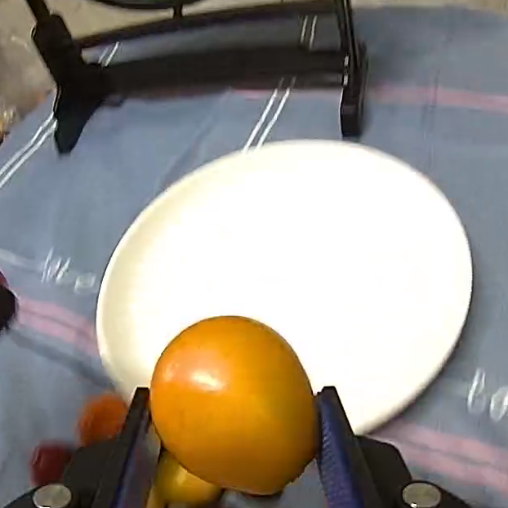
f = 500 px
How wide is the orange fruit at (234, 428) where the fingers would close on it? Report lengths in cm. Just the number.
4.1
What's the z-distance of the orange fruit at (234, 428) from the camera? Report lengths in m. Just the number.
0.097
